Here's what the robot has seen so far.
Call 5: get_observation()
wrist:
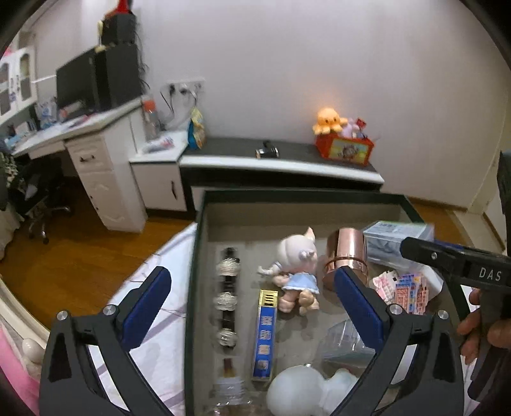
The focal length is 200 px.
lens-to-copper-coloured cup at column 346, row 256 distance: 0.162 m
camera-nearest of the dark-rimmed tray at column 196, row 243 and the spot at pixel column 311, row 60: The dark-rimmed tray at column 196, row 243
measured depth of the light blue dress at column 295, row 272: 0.165 m
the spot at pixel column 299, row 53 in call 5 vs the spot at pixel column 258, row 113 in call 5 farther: The spot at pixel column 258, row 113 in call 5
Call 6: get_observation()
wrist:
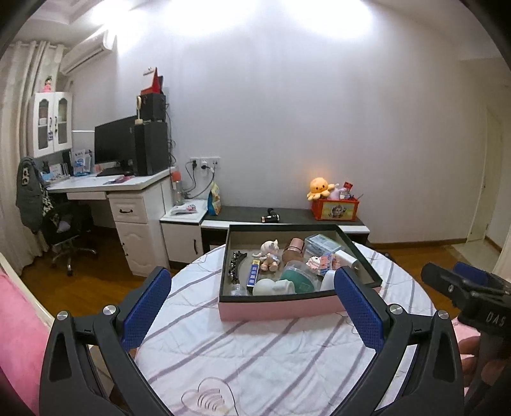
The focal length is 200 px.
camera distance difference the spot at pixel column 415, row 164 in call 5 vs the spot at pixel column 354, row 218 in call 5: 1.014 m
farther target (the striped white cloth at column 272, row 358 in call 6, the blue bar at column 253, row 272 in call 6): The blue bar
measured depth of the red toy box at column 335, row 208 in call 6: 1.336 m
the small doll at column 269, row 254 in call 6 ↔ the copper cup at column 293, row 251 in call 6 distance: 0.055 m
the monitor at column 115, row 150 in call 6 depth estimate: 1.318 m
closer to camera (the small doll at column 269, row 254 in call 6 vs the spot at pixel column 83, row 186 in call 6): The small doll at column 269, row 254 in call 6
